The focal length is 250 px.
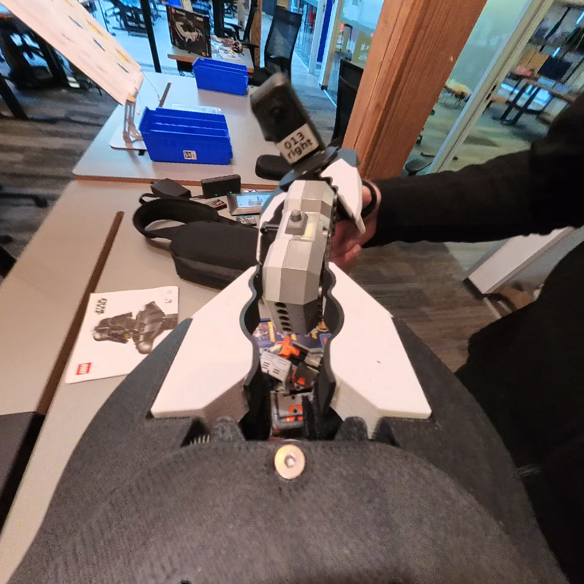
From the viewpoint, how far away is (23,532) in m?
0.319

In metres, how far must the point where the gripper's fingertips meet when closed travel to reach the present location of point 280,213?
0.108

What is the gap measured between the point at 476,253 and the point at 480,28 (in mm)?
1652

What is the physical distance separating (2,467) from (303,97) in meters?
5.180

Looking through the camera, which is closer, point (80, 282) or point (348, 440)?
point (348, 440)

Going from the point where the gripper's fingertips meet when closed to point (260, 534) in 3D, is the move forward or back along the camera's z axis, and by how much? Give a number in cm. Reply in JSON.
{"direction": "back", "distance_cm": 11.1}

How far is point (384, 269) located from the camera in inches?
73.61

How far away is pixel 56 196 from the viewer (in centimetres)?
179.6

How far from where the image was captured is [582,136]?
265 mm

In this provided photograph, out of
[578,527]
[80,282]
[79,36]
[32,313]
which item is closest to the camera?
[578,527]

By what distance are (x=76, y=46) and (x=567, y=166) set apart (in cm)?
113.0

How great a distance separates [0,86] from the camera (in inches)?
84.61

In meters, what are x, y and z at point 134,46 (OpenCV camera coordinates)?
(-2.786, -4.328, 4.328)

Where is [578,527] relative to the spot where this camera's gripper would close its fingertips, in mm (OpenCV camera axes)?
(247, 219, 59)

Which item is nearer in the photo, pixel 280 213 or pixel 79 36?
pixel 280 213

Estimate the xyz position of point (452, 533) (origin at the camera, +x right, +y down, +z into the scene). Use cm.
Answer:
(2.6, 4.0, 4.0)

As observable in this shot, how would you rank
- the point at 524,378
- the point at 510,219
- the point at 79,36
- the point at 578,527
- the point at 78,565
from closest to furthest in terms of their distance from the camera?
the point at 78,565
the point at 578,527
the point at 524,378
the point at 510,219
the point at 79,36

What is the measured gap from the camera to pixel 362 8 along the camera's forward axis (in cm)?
379.8

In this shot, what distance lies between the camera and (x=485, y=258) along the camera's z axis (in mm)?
1724

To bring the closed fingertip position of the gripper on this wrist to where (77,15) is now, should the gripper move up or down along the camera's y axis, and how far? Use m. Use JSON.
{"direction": "up", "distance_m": 0.844}

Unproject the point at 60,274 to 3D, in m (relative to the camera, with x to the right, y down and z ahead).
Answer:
(-0.526, -0.039, 0.556)

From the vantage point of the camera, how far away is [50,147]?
215.8 centimetres

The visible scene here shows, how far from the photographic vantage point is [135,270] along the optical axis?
595 mm

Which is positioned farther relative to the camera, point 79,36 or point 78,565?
point 79,36

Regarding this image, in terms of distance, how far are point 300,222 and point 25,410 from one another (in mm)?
556

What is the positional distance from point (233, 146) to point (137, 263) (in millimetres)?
709

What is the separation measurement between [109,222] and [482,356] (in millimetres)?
895
